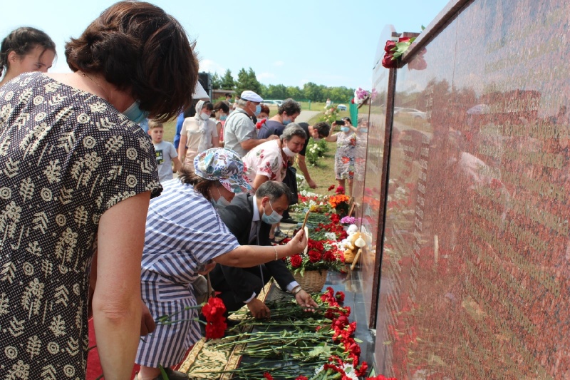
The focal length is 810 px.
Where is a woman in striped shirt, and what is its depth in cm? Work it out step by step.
Pixel: (192, 253)
Opposite edges: (149, 379), (226, 150)
Size in pixels = √((226 - 149)² + (379 - 150)²) = 242 px
Actual size ≈ 118.6 cm
Depth = focal length · actual size / size in pixels = 810 · 118.6 / 242 = 397.0 cm
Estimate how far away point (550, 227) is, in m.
2.568
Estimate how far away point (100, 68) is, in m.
2.843
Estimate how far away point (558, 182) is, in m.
2.551
